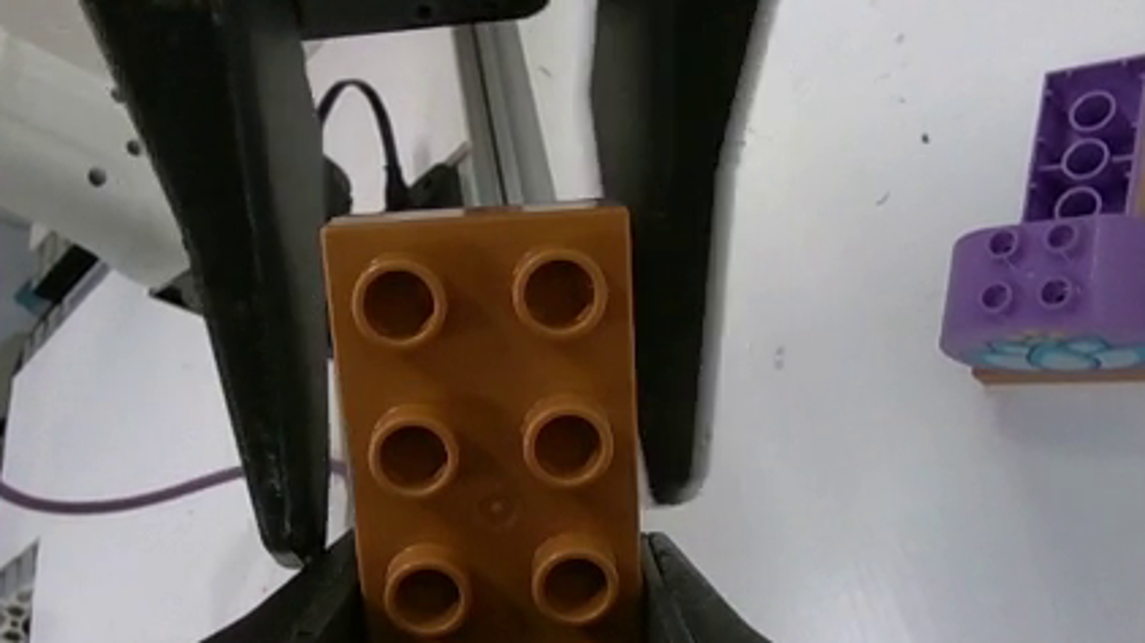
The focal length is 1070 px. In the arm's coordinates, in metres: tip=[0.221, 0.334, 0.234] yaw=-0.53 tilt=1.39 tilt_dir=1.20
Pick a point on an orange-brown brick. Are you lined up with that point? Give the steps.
Orange-brown brick: at (481, 489)
Where the gripper would land if it went straight down: (511, 552)
Gap right in the picture ≈ 0.021 m (as if seen from straight overhead; perspective puts the point's pixel left of the landing spot)
Gap up in the picture ≈ -0.005 m (as if seen from straight overhead; perspective puts the point's pixel above the landing spot)
Picture right, in the arm's axes = (cos(yaw), sin(yaw)) = (cos(-0.53), sin(-0.53)) = (0.863, -0.506)
Picture up, in the arm's axes = (-sin(yaw), cos(yaw)) = (0.506, 0.863)
Move = gap right × picture right + gap up × picture up = 0.021 × (0.863, -0.506) + (-0.005) × (0.506, 0.863) = (0.016, -0.015) m
Goal = tip + move = (0.221, 0.334) + (0.016, -0.015) = (0.237, 0.319) m
Distance to move = √(0.016² + (-0.015)²) = 0.022 m
Lined up (within 0.02 m)? 0.022 ≥ 0.02, so no
